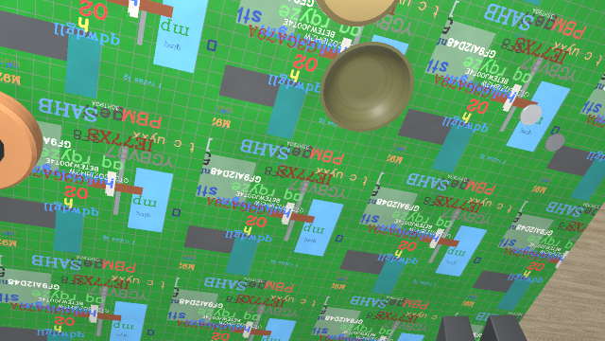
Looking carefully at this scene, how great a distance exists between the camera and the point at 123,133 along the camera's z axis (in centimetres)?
43.9

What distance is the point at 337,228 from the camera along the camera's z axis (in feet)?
1.729

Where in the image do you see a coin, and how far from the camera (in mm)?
(530, 115), 482 mm

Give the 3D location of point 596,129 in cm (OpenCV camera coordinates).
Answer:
(29.6, -4.1, 50.3)

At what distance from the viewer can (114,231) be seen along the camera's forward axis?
492mm

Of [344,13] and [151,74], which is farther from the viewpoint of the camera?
[151,74]

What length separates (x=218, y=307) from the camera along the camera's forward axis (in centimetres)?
56.4

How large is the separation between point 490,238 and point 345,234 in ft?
0.553

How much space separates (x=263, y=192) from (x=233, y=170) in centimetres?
3.9

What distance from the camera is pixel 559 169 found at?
52.4 centimetres

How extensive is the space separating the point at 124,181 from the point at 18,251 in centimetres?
13.5

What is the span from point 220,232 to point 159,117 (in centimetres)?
13.8

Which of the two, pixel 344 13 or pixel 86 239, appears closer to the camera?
pixel 344 13

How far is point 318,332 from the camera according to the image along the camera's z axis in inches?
23.89

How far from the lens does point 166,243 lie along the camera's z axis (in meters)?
0.508

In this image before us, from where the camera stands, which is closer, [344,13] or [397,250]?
[344,13]

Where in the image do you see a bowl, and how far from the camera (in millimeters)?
(367,86), 442 millimeters

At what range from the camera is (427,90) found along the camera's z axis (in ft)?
1.497

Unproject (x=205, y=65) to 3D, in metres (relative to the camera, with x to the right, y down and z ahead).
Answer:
(-0.081, -0.087, 0.417)
